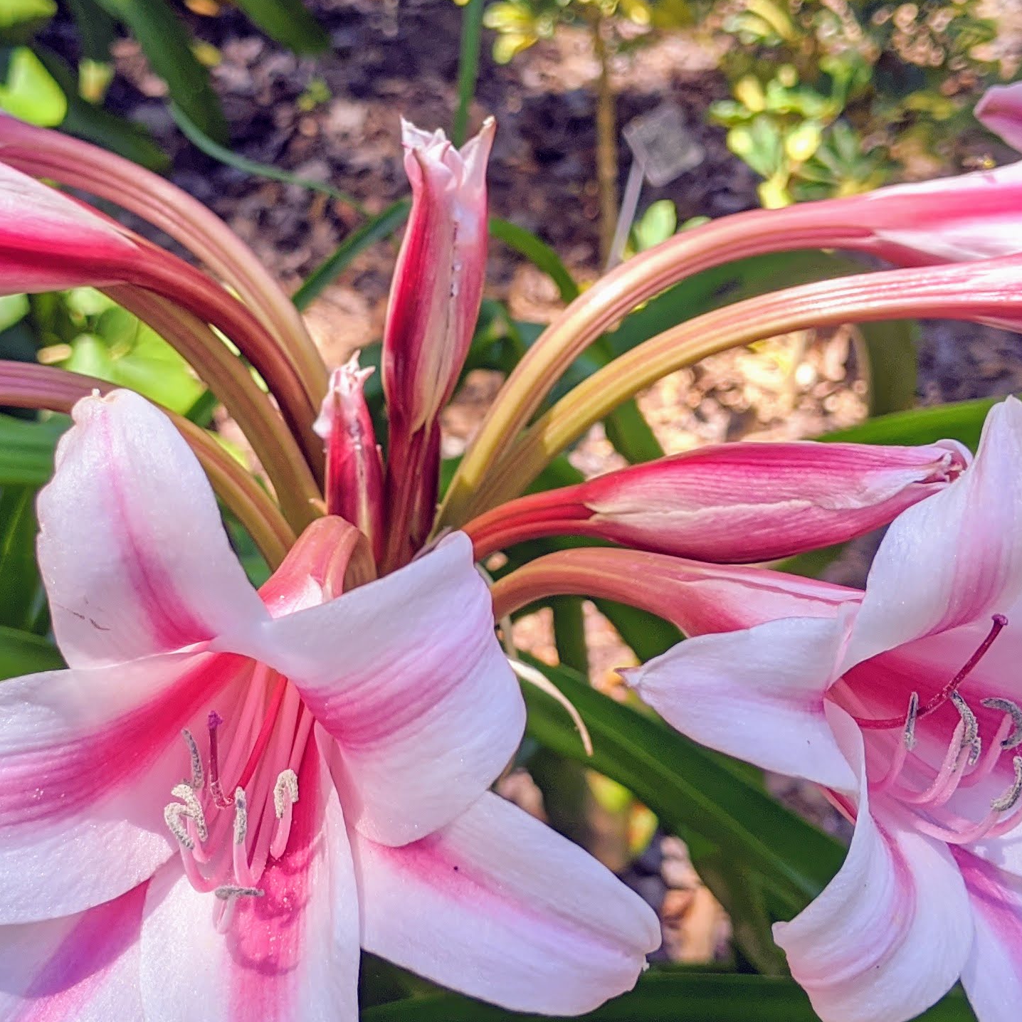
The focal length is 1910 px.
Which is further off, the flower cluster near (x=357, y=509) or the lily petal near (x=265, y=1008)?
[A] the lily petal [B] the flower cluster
B
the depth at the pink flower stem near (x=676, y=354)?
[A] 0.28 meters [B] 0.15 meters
A
